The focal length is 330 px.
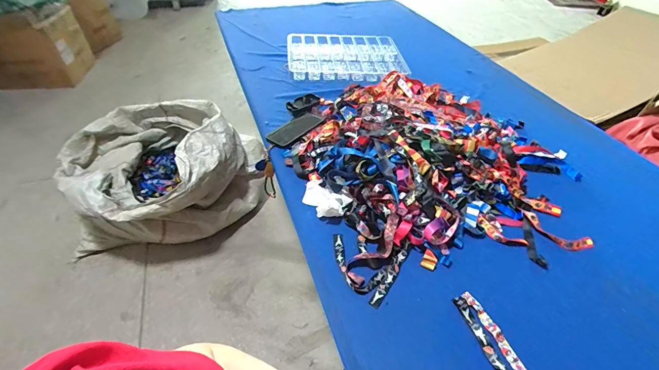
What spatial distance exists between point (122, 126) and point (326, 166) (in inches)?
48.04

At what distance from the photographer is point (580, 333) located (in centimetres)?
60.3

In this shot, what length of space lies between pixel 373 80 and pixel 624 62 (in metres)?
1.62

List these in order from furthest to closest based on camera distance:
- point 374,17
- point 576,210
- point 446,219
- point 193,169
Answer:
point 374,17 > point 193,169 > point 576,210 > point 446,219

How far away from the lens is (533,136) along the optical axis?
979 mm

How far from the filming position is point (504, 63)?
6.228 feet

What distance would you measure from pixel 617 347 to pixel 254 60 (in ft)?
4.18

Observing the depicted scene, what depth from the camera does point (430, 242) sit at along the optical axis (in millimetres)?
654

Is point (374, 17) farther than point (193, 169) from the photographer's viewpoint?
Yes

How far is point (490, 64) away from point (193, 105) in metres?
1.30

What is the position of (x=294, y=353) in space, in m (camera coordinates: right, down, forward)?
(-0.125, 0.608, 1.193)

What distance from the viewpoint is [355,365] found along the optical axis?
0.53 metres

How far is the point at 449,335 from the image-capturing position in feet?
1.79

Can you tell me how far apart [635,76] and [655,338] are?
1.83 metres

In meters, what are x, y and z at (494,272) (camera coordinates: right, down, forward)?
(0.329, 0.175, 0.658)

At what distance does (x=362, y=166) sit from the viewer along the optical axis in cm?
69.6

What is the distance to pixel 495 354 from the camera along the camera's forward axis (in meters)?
0.52

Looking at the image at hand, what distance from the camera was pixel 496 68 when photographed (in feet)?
4.45

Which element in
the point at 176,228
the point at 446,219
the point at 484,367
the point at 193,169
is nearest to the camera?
the point at 484,367

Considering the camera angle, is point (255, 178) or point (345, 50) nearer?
point (345, 50)

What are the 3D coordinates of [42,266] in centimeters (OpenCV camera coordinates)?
(-114.0, 32.5, 131.3)

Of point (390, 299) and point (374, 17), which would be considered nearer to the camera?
point (390, 299)

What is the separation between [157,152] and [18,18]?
1140 mm
